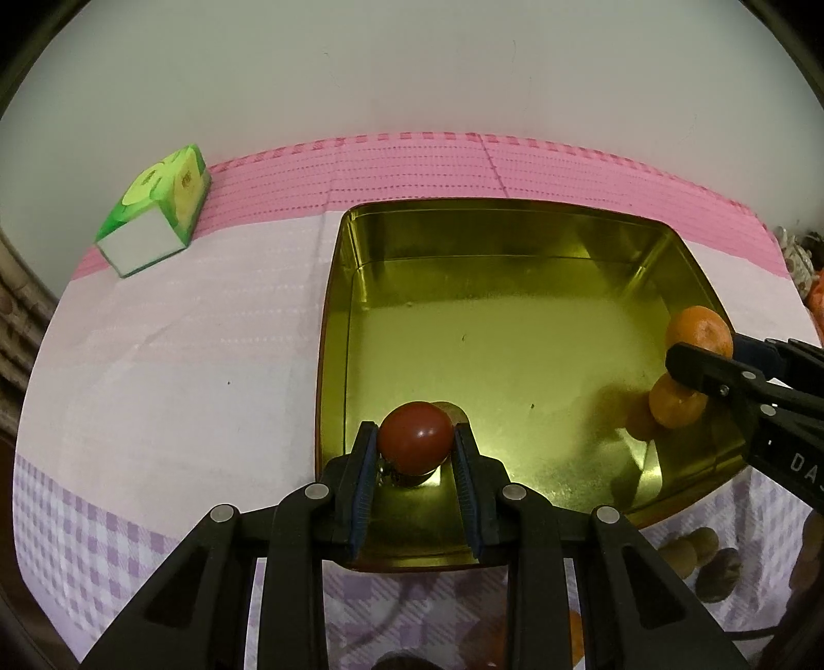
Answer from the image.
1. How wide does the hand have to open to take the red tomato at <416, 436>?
26 millimeters
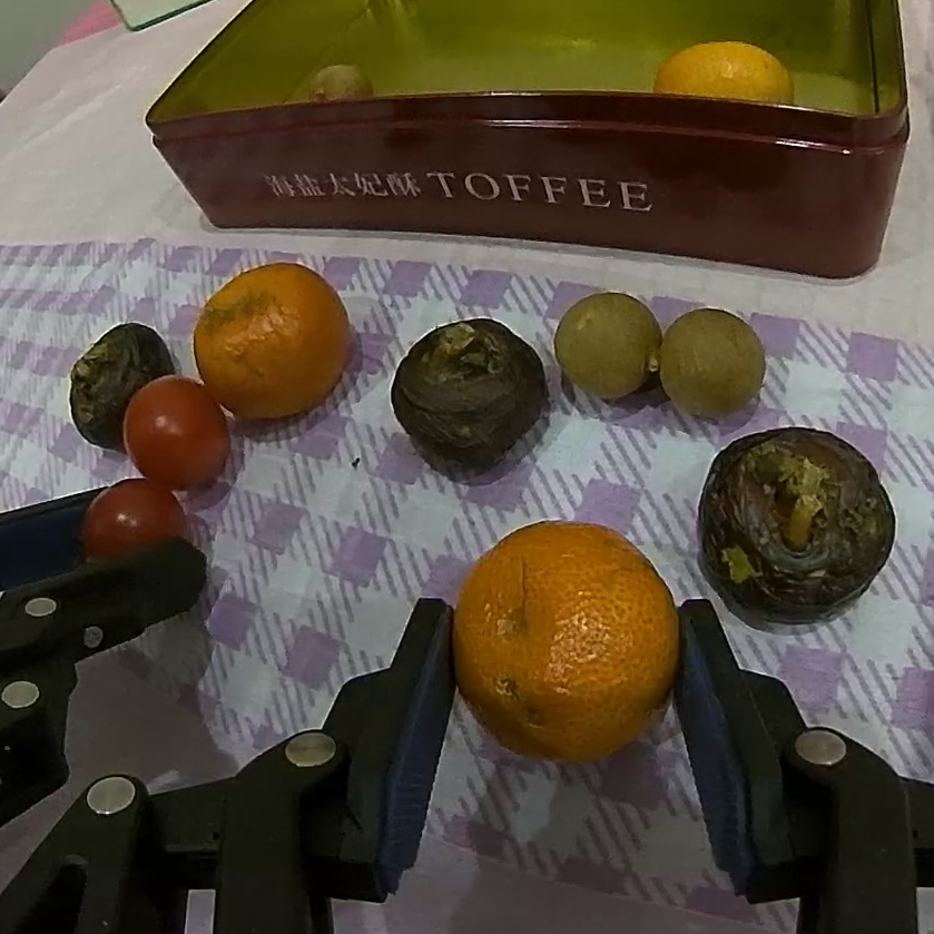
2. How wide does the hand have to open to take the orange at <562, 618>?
36 millimeters
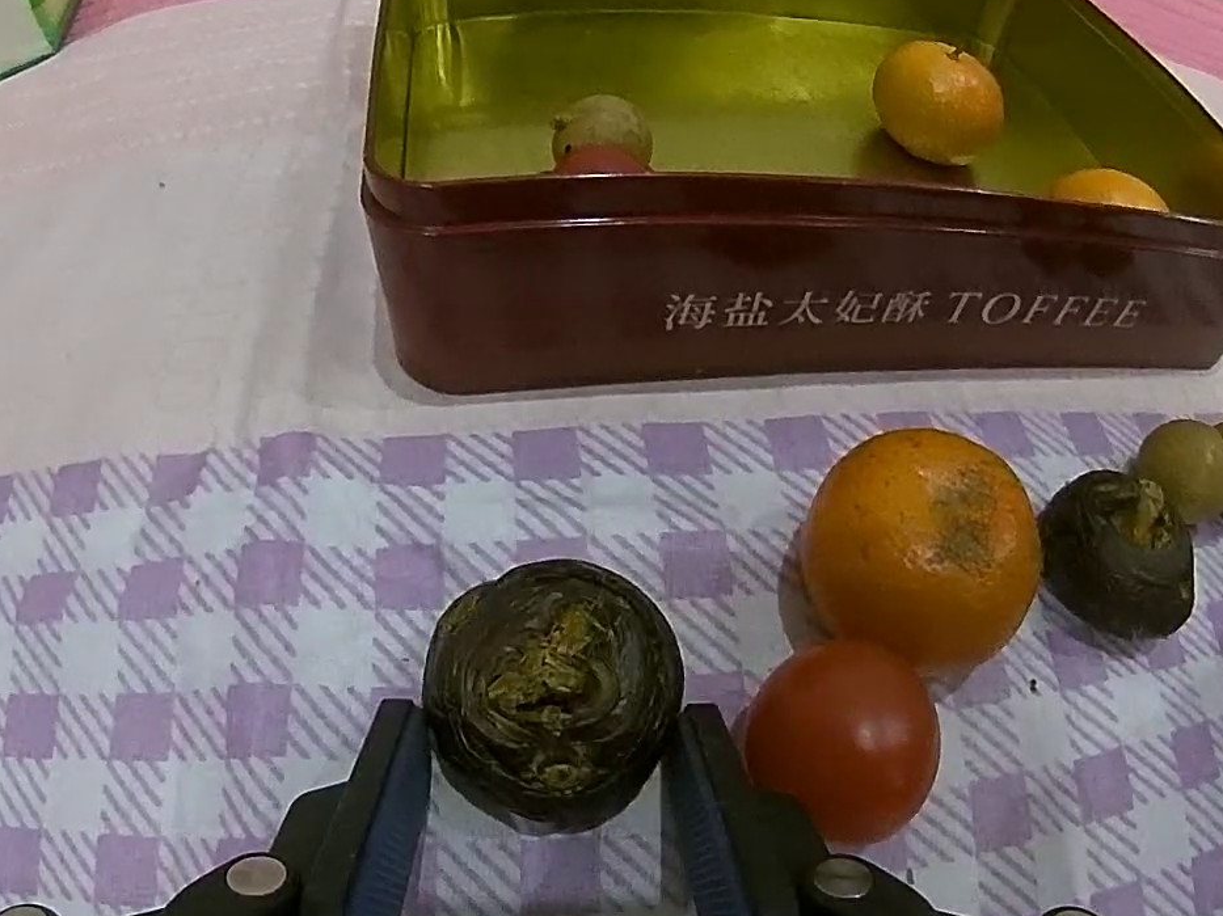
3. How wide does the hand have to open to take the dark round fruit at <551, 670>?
37 millimeters
